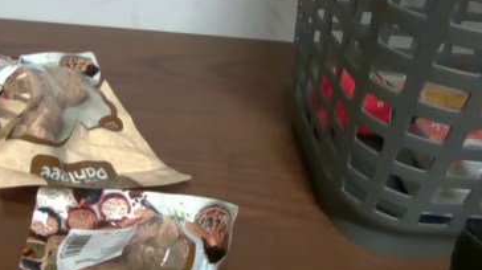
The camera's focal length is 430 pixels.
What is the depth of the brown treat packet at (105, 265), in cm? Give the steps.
Real span ≈ 12.2 cm
Endpoints: (20, 263), (218, 268)
Span in the image = sqrt((218 - 20)^2 + (268 - 263)^2) = 198 px
Depth = focal length * real span / span in the image = 430 * 12.2 / 198 = 26.5 cm
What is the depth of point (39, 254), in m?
0.270
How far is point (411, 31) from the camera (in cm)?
21.3
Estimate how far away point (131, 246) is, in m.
0.246
